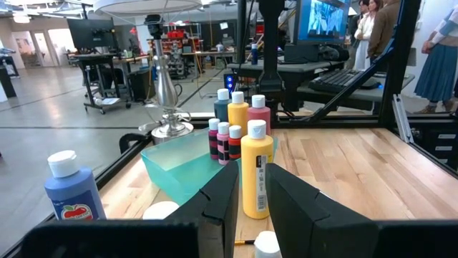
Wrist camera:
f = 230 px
Query: In an image editor, if I drag the gripper horizontally until it overlaps the red bottle at (258, 111), which direction, right or left, do I drag? Return JSON.
Result: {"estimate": "right"}
Query: If the next step is grabbing the blue bottle at (70, 187), which way, right or left in the camera image, should the gripper head? Return JSON.
Result: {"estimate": "left"}
Query: In a horizontally flipped copy of this photo, which side would the white cap at (62, 163) be on compared with the yellow bottle at (256, 142), left or right? Return JSON.
Result: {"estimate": "right"}
Query: If the robot finishes with the yellow bottle at (256, 142) and moves on to the blue bottle at (70, 187), is its sideways motion in the image to the left or right? Return JSON.
Result: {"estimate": "left"}
Query: Taking the top-left corner as the origin, which would have the minimum y pixel coordinate, the white cap at (62, 163) or the red bottle at (258, 111)? Return JSON.
Result: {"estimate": "the red bottle"}
Query: After rotating this photo by 360 degrees, is the white cap at (62, 163) to the right or left of the red bottle at (258, 111)? Return JSON.
Result: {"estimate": "left"}
